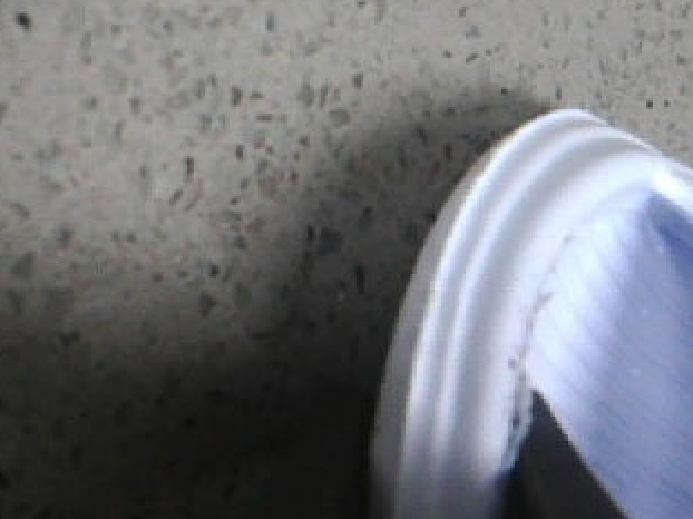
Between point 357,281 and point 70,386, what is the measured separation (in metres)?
0.04

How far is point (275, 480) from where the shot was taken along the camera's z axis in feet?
0.31

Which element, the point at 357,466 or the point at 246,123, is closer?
the point at 357,466

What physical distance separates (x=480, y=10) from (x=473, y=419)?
78mm

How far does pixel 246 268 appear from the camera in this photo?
0.13m

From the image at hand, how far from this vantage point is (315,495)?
0.09 metres

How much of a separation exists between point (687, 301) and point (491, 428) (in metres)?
0.05

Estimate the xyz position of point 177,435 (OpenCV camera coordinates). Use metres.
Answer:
(-0.019, 0.019, 0.126)

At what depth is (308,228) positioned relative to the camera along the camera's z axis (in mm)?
137

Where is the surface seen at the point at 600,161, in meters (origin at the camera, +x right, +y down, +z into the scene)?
(0.031, -0.012, 0.130)

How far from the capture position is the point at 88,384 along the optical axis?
0.391 ft

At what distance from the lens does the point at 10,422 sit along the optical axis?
11.4cm

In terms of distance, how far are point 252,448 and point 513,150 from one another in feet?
0.15

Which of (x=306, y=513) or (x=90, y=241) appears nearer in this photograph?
(x=306, y=513)

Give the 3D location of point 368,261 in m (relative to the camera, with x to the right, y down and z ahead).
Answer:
(0.003, 0.000, 0.144)

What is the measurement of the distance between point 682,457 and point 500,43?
64 millimetres

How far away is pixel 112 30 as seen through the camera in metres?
0.12

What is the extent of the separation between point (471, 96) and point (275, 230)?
3.9 cm

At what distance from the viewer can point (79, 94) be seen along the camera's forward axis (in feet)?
0.38

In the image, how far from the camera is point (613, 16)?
178mm
